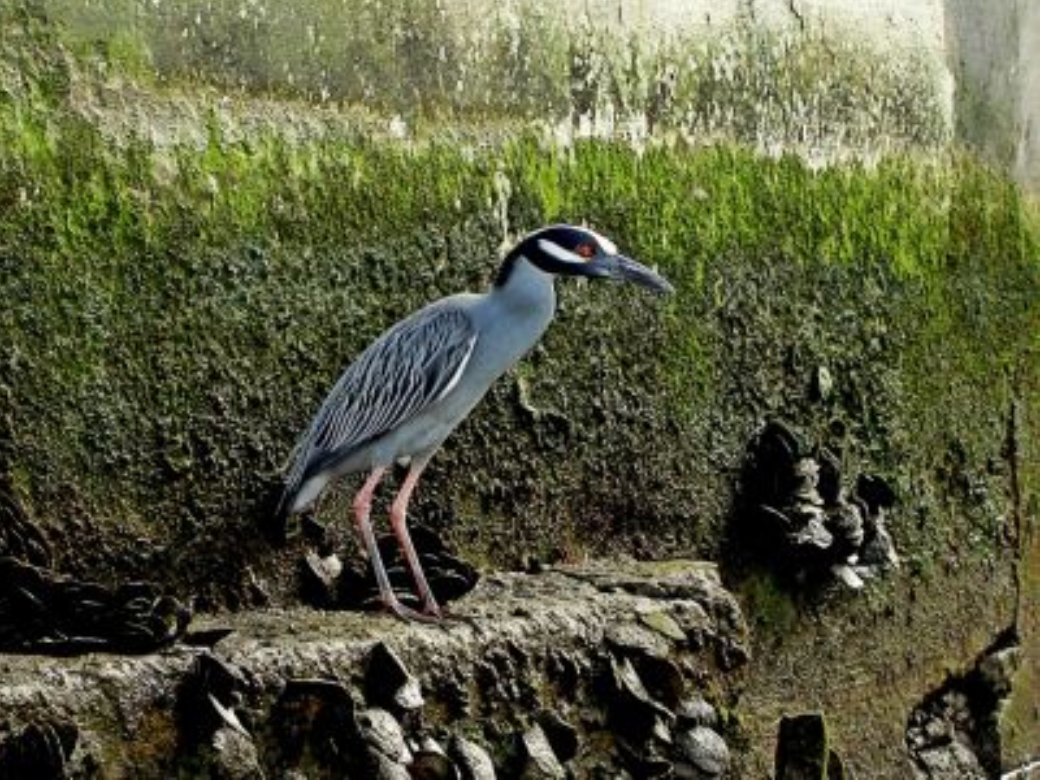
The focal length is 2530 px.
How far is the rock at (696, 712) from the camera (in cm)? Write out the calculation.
Endpoints: (678, 705), (716, 719)
Actual size ≈ 8.0 cm
Size in the image = √((716 - 678)² + (719 - 705)²) = 40 px
Distance from the camera = focal length × actual size / size in the image = 2530 × 8.0 / 40 = 506.0 cm
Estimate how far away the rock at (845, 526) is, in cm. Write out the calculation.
Endpoints: (844, 502), (844, 557)
Actual size ≈ 13.7 cm
Size in the image = 557 - 502 = 55 px
Distance from the camera = focal length × actual size / size in the image = 2530 × 13.7 / 55 = 630.2 cm
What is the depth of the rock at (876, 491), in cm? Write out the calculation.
Endpoints: (856, 493), (896, 493)
Actual size ≈ 10.3 cm
Size in the image = 896 - 856 = 40 px
Distance from the camera = focal length × actual size / size in the image = 2530 × 10.3 / 40 = 651.5 cm
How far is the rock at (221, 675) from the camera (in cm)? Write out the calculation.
Endpoints: (193, 660), (247, 694)
Actual size ≈ 9.8 cm
Size in the image = √((247 - 193)² + (694 - 660)²) = 64 px
Distance from the camera = focal length × actual size / size in the image = 2530 × 9.8 / 64 = 387.4 cm
